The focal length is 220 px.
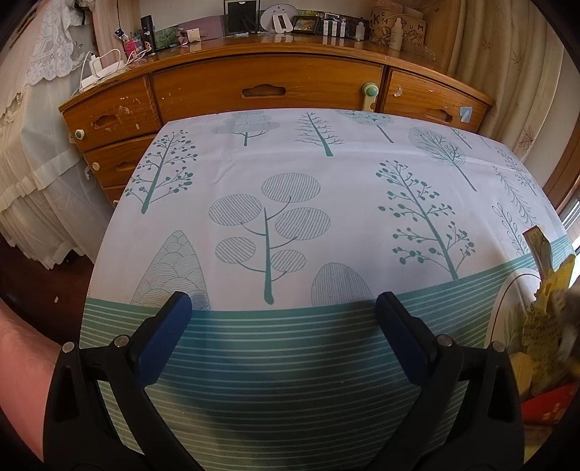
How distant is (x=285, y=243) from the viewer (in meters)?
0.139

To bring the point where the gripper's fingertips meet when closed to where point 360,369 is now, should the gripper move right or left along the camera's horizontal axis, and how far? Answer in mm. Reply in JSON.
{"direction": "right", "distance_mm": 36}

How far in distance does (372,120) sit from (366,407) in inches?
11.50

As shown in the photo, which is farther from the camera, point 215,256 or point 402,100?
point 402,100

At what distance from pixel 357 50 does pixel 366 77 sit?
0.236 feet

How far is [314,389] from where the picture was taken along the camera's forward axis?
0.085 meters

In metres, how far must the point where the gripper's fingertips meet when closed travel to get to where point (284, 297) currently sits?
0.013

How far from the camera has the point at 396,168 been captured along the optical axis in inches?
7.09

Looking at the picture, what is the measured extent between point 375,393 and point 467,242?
0.129 metres

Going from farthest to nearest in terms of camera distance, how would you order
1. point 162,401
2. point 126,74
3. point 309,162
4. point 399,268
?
point 126,74 → point 309,162 → point 399,268 → point 162,401

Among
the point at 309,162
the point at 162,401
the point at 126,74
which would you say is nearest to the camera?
the point at 162,401

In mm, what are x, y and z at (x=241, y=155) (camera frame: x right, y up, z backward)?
(-39, 67, -188)

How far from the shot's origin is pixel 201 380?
0.086 metres

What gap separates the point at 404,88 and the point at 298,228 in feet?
1.651

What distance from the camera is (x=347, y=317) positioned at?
0.358ft

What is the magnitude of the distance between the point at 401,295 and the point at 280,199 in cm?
10.3

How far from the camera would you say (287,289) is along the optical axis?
12.0 centimetres

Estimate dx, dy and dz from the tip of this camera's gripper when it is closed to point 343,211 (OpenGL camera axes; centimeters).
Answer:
(3.9, 4.9, -1.9)

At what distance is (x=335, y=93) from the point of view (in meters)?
0.426

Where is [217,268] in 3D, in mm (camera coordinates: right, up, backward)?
(-41, -23, -127)

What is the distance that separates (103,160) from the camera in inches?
19.31

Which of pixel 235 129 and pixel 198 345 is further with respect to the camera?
pixel 235 129

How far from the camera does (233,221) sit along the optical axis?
0.149m

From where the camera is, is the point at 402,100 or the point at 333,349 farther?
the point at 402,100

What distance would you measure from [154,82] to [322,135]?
44.9 centimetres

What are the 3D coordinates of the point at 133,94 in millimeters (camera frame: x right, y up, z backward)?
(-371, 332, -369)

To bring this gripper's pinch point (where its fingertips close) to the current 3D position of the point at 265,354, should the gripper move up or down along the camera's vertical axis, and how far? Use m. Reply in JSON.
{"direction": "down", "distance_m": 0.024}
